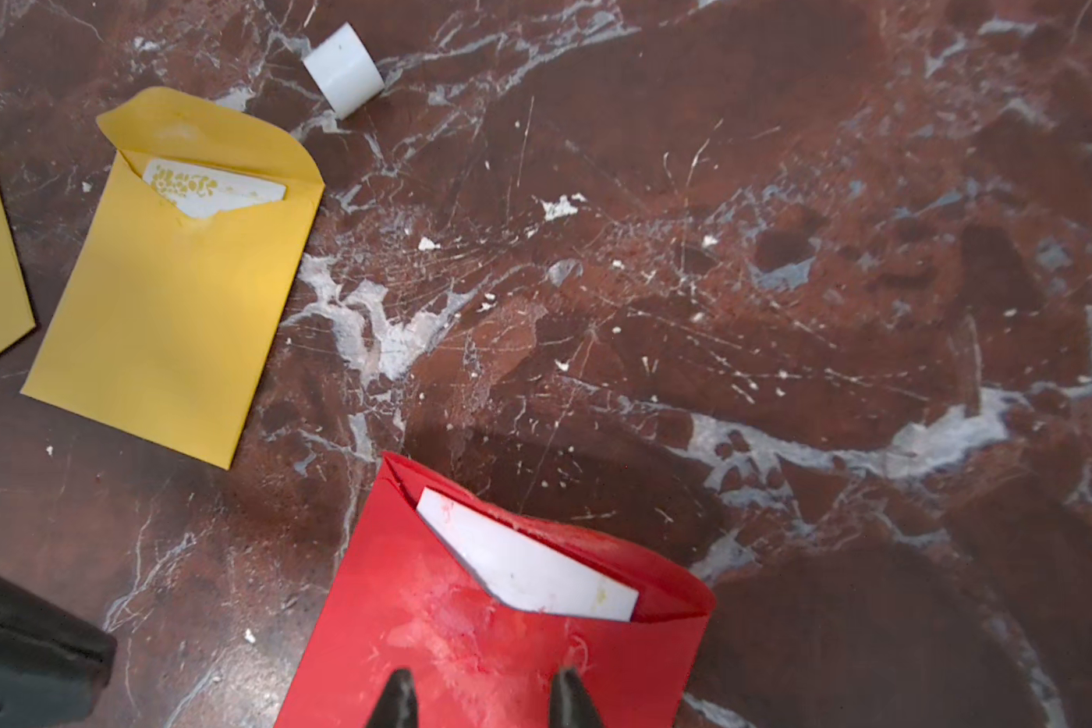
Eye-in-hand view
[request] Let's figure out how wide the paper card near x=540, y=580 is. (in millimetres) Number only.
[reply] 20
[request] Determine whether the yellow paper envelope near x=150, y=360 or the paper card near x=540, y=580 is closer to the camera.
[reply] paper card
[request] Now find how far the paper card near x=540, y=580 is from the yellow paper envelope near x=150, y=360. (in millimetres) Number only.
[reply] 174
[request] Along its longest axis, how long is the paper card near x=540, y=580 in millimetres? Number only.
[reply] 63
